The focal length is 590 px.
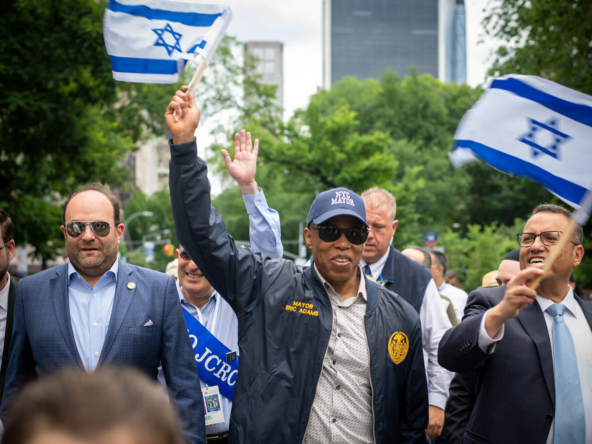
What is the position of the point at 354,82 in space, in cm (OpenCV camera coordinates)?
(512, -1234, 5155)

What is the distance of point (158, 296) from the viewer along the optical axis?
11.0 feet

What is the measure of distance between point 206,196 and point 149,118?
21.3 meters

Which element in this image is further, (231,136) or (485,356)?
(231,136)

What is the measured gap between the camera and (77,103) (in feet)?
53.1

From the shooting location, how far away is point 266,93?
3283 centimetres

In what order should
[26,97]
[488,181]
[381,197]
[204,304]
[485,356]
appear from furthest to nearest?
[488,181] > [26,97] > [381,197] > [204,304] > [485,356]

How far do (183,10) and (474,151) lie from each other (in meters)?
2.01

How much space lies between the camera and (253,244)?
12.3 ft

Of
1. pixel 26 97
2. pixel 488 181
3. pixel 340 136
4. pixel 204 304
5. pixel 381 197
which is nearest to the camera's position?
pixel 204 304

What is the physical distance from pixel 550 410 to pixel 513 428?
8.2 inches

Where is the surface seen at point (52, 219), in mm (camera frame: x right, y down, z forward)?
(-6803, -78, 16536)

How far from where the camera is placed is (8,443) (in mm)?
975

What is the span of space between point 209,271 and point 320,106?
25497mm

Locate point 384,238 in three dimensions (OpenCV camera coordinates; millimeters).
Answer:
(745, 143, 4926)

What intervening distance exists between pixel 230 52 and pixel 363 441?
108 ft

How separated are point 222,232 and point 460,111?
134ft

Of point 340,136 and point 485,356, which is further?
point 340,136

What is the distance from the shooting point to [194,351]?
3.91 meters

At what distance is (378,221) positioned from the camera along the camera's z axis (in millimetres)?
4973

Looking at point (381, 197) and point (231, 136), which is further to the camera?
point (231, 136)

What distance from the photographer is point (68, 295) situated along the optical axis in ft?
10.9

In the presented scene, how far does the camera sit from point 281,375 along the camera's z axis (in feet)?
9.58
